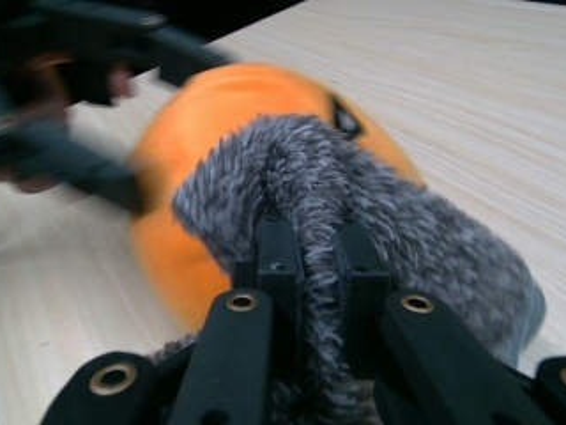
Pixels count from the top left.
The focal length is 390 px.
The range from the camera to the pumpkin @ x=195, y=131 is 0.127 m.
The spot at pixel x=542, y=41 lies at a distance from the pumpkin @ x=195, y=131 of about 0.395 m.
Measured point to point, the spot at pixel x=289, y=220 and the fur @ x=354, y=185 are 0.023 m apart.
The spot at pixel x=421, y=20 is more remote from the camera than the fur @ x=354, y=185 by 0.353 m.
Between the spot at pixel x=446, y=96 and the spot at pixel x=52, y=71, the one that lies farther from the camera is the spot at pixel x=446, y=96.
